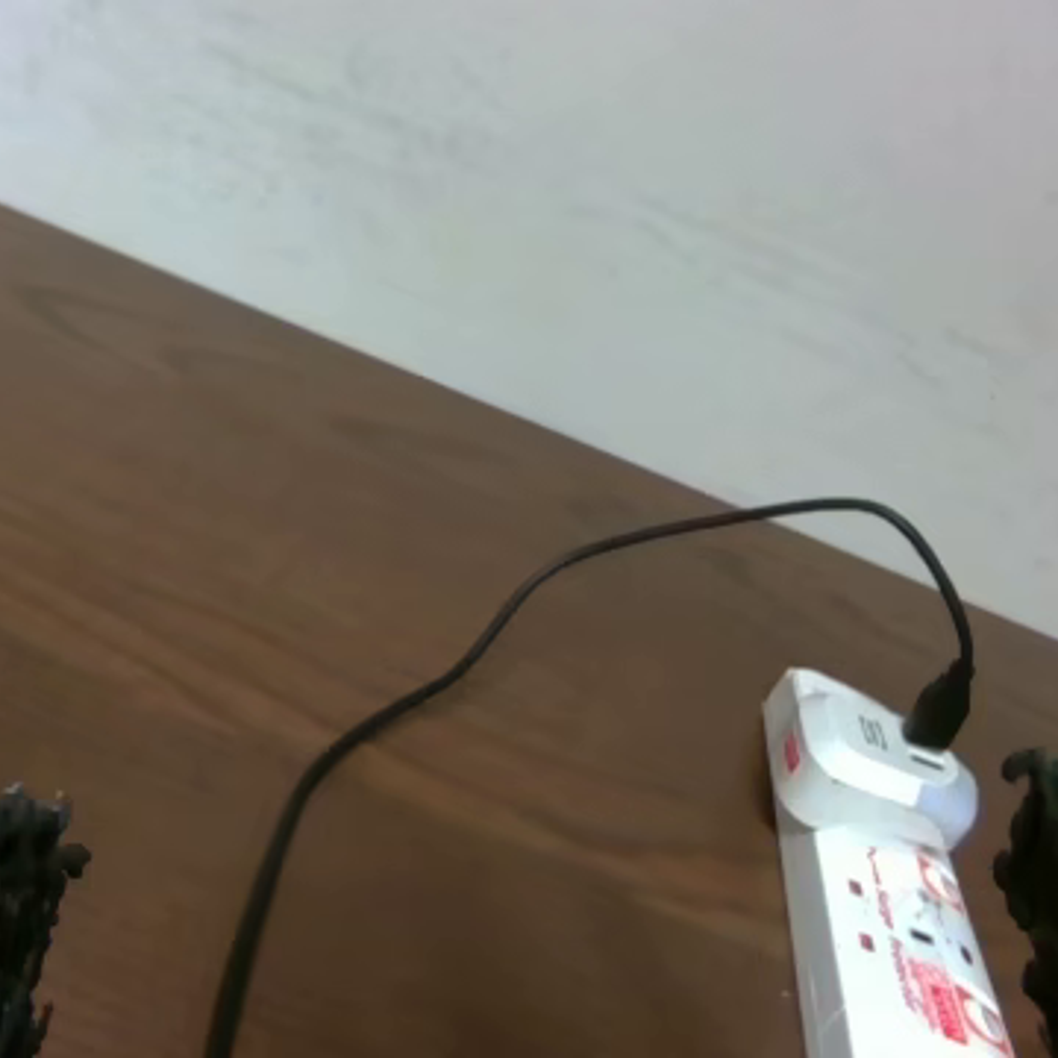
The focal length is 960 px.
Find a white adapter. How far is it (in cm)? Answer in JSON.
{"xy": [874, 794], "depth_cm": 33.6}
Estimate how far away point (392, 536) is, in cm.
44.9
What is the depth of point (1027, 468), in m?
0.58
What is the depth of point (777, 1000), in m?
0.30
